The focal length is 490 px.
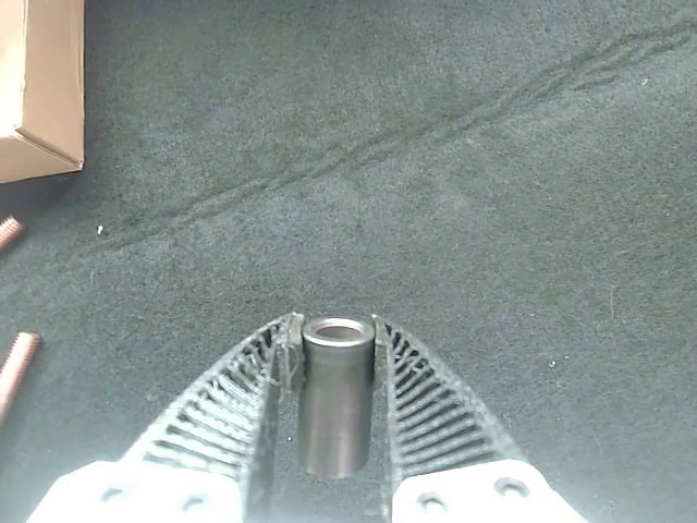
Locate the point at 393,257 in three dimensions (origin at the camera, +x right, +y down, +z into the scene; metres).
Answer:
(0.021, 0.001, 0.208)

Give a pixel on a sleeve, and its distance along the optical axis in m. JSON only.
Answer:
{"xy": [334, 418], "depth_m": 0.123}

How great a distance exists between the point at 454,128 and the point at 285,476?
16.2 centimetres

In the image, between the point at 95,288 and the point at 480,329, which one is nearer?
the point at 480,329

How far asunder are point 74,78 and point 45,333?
0.127m

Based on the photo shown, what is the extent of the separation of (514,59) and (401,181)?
0.233 ft

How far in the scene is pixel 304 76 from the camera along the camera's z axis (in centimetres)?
23.4

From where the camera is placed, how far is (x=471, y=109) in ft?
0.701

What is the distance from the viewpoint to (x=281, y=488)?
20.2 cm

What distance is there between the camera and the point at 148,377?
0.721 feet

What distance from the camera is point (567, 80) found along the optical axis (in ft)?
0.681

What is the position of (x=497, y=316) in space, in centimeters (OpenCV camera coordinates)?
(6.1, 2.5, 19.7)

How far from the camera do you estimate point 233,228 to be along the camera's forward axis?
22.5cm

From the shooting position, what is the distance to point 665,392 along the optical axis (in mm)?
181

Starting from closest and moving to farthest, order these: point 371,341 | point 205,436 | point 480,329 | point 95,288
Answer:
point 205,436 → point 371,341 → point 480,329 → point 95,288

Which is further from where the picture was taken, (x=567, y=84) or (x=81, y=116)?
(x=81, y=116)

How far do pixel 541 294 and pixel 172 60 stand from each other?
20.7 centimetres

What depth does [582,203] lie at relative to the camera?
0.198 m
